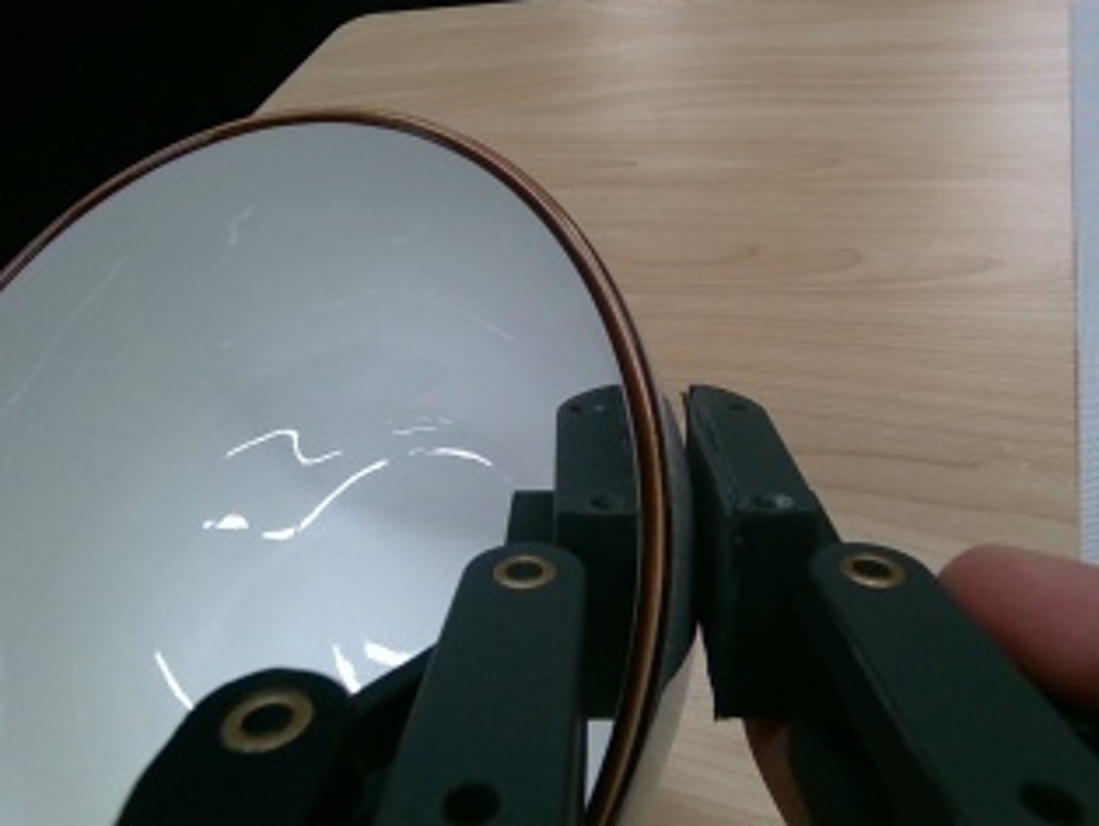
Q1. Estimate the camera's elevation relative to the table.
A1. approximately 0.223 meters

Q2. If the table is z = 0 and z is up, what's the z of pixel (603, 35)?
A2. approximately 0.000 meters

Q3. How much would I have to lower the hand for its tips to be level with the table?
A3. approximately 0.131 meters

